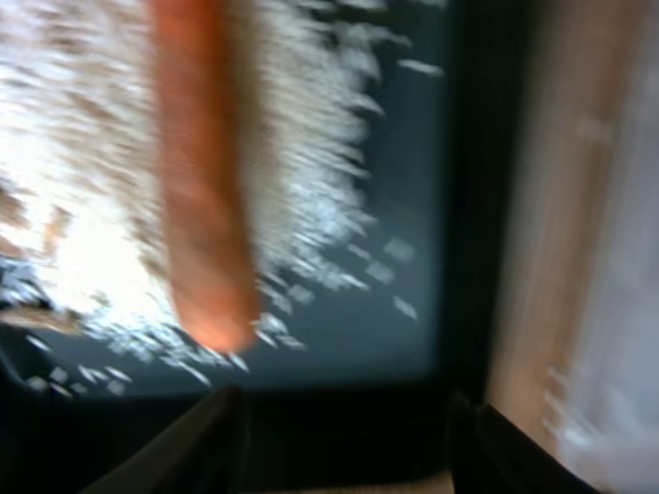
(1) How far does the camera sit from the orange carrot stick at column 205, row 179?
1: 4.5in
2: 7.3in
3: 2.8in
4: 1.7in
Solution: 1
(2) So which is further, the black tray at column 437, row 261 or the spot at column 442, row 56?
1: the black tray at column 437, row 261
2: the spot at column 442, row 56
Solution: 1
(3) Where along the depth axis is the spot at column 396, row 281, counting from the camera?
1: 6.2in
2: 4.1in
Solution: 1
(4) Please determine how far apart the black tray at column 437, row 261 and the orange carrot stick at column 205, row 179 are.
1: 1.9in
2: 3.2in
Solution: 2
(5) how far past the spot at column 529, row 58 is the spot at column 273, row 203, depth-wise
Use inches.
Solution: 0.9in
